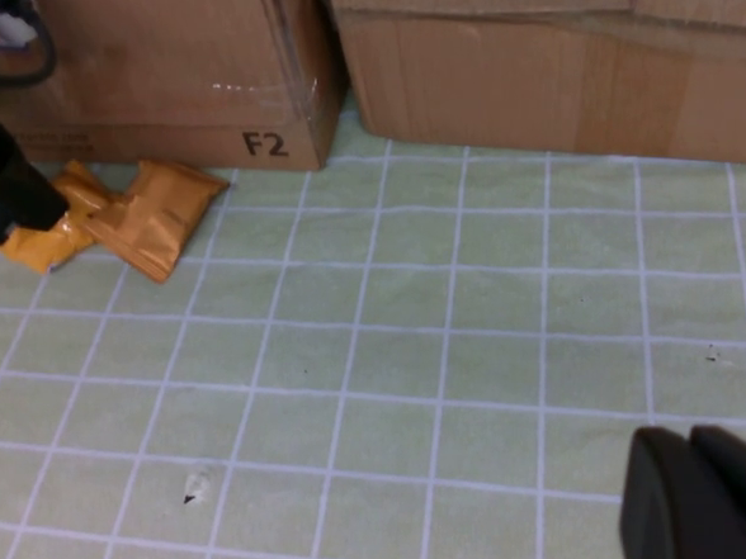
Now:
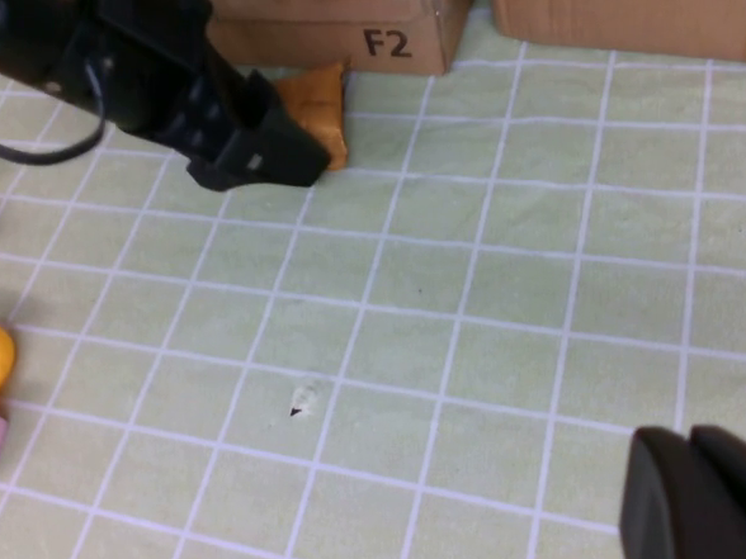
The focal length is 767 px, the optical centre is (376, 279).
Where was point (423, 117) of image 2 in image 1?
[302, 209]
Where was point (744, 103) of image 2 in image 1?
[578, 189]
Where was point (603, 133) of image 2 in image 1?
[462, 219]
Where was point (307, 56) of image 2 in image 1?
[190, 156]
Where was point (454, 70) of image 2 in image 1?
[329, 166]
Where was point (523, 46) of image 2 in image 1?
[389, 143]
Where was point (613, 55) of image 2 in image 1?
[466, 150]
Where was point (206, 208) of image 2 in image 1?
[94, 304]
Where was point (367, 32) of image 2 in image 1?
[246, 135]
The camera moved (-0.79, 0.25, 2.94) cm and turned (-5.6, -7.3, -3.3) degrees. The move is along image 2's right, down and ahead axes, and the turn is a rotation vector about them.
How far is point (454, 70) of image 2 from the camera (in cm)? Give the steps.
In image 1: (329, 166)
Lens distortion: small
With the camera's turn undone = (329, 166) rotated by (5.6, 7.3, 3.3) degrees = (436, 88)
Disparity in x = 436 - 454 = -18 px
Pixels from centre = 436 - 376 = 60 px
Depth = (focal length * move right - pixels from centre * move ahead) / disparity = (767 * (-0.79) - 60 * 2.94) / (-18) = (-605.93 - 176.4) / (-18) = -782.33 / (-18) = 43.5 cm
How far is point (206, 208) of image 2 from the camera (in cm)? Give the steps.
In image 1: (94, 304)
Lens distortion: small
With the camera's turn undone = (94, 304) rotated by (5.6, 7.3, 3.3) degrees = (201, 216)
Disparity in y = 216 - 208 = 8 px, too small to triangulate
Depth by eye ~ 42.4 cm
